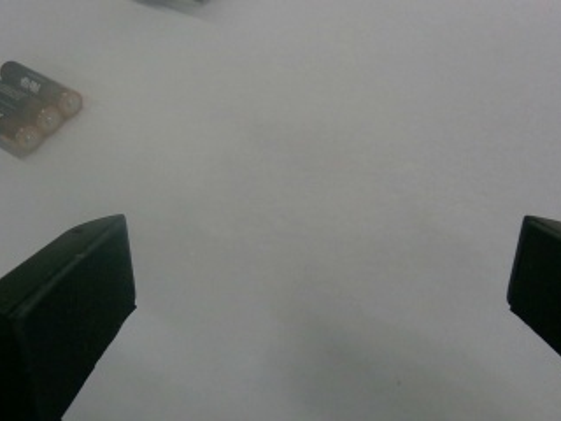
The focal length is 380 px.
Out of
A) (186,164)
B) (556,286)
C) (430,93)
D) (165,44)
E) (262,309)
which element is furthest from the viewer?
(165,44)

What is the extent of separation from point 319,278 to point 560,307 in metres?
0.094

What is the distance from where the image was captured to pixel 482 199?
179mm

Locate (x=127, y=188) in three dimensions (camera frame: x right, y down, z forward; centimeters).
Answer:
(-7.5, -1.1, 18.6)

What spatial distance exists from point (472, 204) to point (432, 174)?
2.3 cm

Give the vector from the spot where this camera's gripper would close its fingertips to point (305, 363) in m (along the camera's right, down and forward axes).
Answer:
(0.000, 0.053, 0.034)

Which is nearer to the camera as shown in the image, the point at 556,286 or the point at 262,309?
the point at 556,286

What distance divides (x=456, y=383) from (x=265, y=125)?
0.481ft

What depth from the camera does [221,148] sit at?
0.197 m

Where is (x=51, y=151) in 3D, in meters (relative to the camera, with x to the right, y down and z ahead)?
(-0.119, -0.031, 0.198)

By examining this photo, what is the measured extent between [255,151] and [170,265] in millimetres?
70

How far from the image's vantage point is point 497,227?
0.564ft

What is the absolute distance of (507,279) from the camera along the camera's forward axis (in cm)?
16.0

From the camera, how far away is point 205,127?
0.204 meters

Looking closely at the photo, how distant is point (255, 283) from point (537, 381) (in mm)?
114

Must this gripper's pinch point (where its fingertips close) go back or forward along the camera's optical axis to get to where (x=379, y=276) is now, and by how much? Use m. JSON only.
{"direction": "forward", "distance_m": 0.050}

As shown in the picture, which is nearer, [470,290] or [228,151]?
[470,290]

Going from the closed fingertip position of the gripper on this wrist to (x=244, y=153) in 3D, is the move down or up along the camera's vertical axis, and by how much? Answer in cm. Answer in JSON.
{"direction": "up", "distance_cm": 3.5}

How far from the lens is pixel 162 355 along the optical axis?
0.149 meters

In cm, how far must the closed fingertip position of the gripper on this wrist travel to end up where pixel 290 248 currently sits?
5.8

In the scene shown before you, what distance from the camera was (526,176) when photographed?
0.185 meters

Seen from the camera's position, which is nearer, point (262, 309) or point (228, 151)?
point (262, 309)

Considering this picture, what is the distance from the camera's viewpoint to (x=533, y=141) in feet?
0.638

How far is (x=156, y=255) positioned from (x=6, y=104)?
119 mm

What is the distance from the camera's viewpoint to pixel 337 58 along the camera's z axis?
22.8 centimetres

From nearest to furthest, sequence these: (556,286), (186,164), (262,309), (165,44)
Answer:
(556,286) → (262,309) → (186,164) → (165,44)

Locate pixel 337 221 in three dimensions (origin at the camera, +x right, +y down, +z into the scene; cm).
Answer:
(2.6, 0.5, 17.5)
